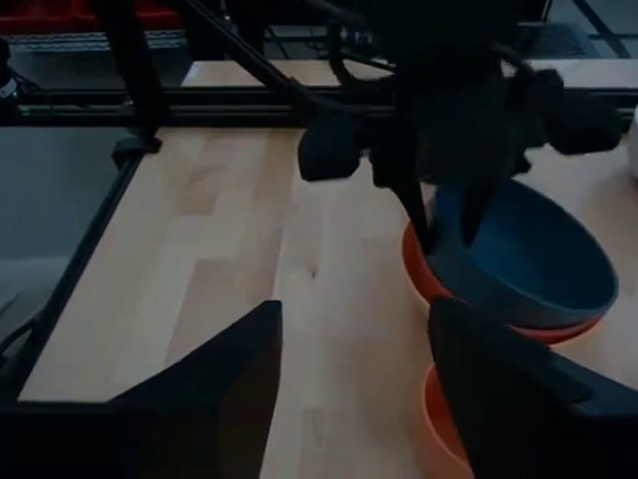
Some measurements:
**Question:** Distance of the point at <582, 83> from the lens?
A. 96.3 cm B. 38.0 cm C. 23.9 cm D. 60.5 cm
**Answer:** D. 60.5 cm

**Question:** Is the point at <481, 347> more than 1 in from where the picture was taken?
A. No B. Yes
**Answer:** B. Yes

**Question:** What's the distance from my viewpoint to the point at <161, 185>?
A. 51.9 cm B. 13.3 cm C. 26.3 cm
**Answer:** A. 51.9 cm

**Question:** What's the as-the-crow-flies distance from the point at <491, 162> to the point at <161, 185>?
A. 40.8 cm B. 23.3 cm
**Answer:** A. 40.8 cm

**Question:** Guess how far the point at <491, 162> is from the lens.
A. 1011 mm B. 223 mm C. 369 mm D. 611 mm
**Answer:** B. 223 mm

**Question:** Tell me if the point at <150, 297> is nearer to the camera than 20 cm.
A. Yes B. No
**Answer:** B. No

